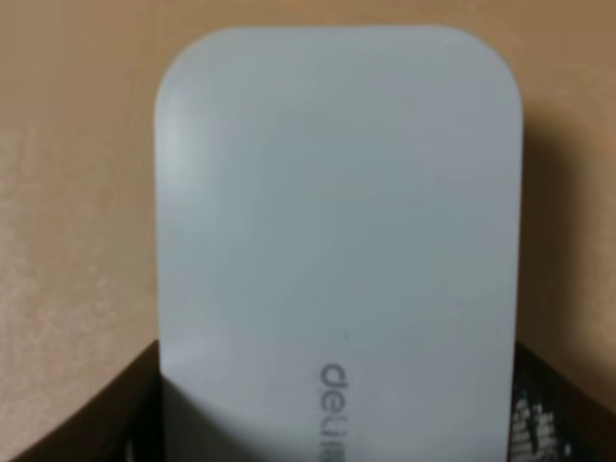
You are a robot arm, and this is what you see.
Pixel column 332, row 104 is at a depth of 4 inches.
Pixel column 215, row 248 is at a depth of 4 inches.
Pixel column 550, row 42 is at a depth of 5 inches.
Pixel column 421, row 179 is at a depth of 4 inches.
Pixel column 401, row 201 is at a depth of 4 inches.
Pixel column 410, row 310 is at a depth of 4 inches.
